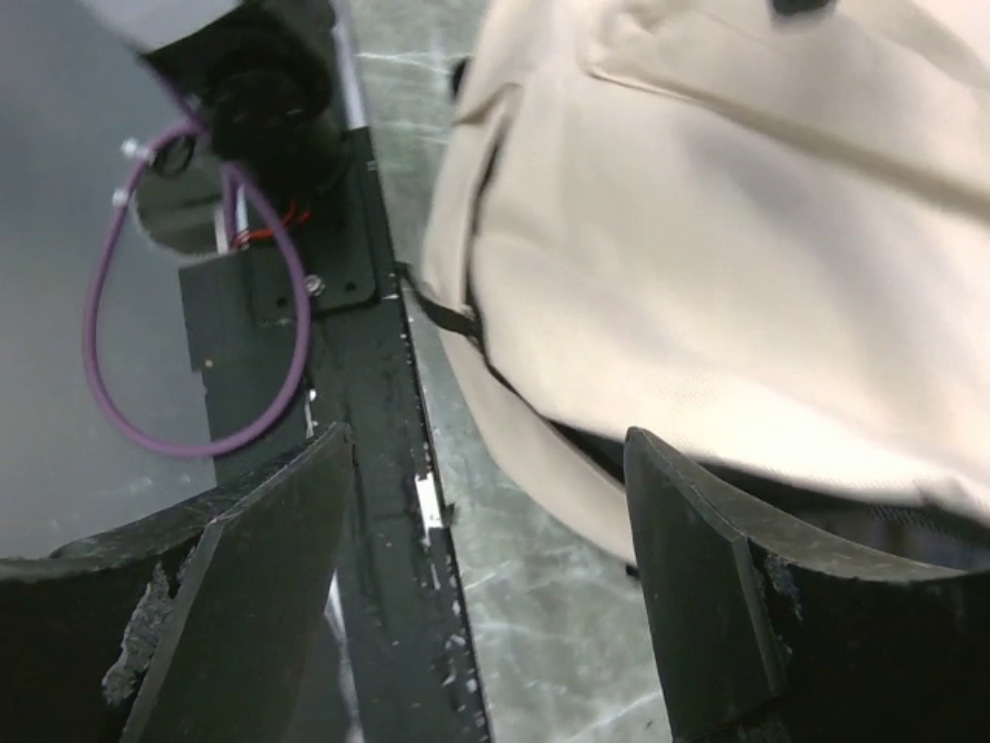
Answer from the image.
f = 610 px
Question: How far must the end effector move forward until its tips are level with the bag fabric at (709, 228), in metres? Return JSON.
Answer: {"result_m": 0.104}

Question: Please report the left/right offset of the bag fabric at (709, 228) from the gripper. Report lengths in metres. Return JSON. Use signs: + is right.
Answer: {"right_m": 0.080}

